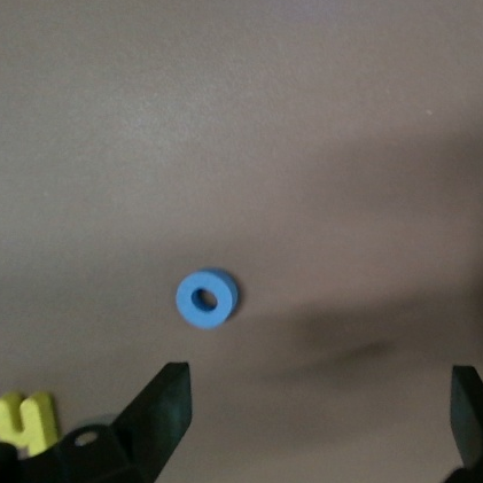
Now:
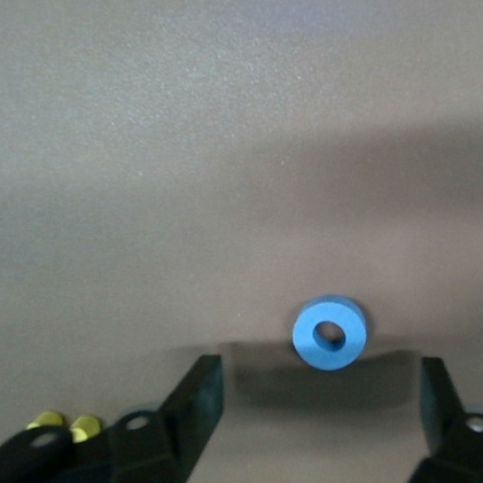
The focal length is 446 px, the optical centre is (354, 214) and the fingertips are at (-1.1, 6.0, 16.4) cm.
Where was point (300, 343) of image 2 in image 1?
[180, 304]
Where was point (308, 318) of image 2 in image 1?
[187, 284]
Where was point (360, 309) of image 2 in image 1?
[232, 279]
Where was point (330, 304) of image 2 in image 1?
[205, 274]
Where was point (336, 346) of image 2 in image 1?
[209, 308]
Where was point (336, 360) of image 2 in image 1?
[210, 319]
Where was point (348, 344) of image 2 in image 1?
[219, 307]
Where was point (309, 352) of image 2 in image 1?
[187, 312]
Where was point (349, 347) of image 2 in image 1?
[220, 309]
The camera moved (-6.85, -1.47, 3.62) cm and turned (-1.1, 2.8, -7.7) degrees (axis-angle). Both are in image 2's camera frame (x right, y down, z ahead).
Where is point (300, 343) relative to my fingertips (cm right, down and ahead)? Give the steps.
In image 1: (180, 304)
Lens distortion: small
With the camera's turn undone = (180, 304) rotated by (1.1, -2.8, 7.7) degrees = (145, 271)
Shift in x = 145 - 300 = -155 px
Pixels from centre = 145 - 354 = -209 px
Depth = (focal length * move right - pixels from centre * move ahead) / shift = (446 * (-6.85) - (-209) * 3.62) / (-155) = (-3055.1 - (-756.58)) / (-155) = -2298.52 / (-155) = 14.8 cm
Right of the camera = (x - centre x) * depth / focal length = (300 - 354) * 14.8 / 446 = -1.8 cm
Down from the camera = (y - centre y) * depth / focal length = (343 - 214) * 14.8 / 446 = 4.3 cm
Offset = (right, down, depth) - fingertips = (-1.8, 4.3, 14.8) - (-1.1, 6.0, 16.4) = (-0.7, -1.7, -1.6) cm
Would closing now pinch that exact spot? no
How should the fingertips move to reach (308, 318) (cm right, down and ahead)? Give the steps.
In image 1: (187, 284)
Lens distortion: small
With the camera's turn undone = (187, 284) rotated by (1.1, -2.8, 7.7) degrees = (155, 252)
Shift in x = 155 - 308 = -153 px
Pixels from centre = 155 - 354 = -199 px
Depth = (focal length * move right - pixels from centre * move ahead) / shift = (446 * (-6.85) - (-199) * 3.62) / (-153) = (-3055.1 - (-720.38)) / (-153) = -2334.72 / (-153) = 15.3 cm
Right of the camera = (x - centre x) * depth / focal length = (308 - 354) * 15.3 / 446 = -1.6 cm
Down from the camera = (y - centre y) * depth / focal length = (318 - 214) * 15.3 / 446 = 3.6 cm
Offset = (right, down, depth) - fingertips = (-1.6, 3.6, 15.3) - (-1.1, 6.0, 16.4) = (-0.5, -2.4, -1.1) cm
Would closing now pinch that exact spot? no
